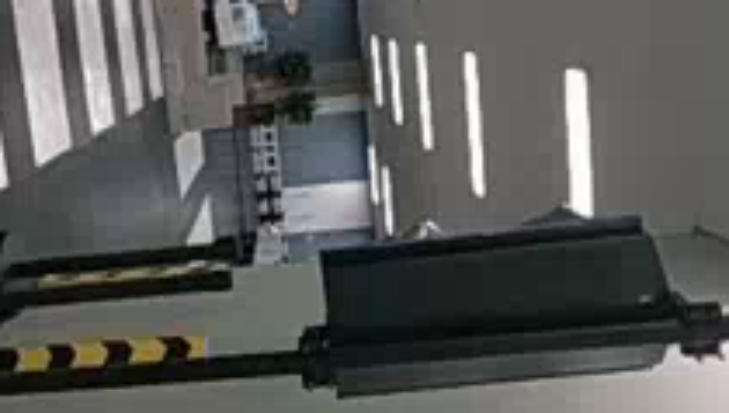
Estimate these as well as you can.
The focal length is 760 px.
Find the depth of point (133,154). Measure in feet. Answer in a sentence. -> Point (133,154) sits about 16.3 ft away.
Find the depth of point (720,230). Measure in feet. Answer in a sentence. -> Point (720,230) sits about 10.4 ft away.
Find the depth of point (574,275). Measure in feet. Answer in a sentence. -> Point (574,275) sits about 5.8 ft away.
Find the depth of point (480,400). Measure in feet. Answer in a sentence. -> Point (480,400) sits about 8.3 ft away.
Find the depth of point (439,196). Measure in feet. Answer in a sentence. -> Point (439,196) sits about 28.5 ft away.
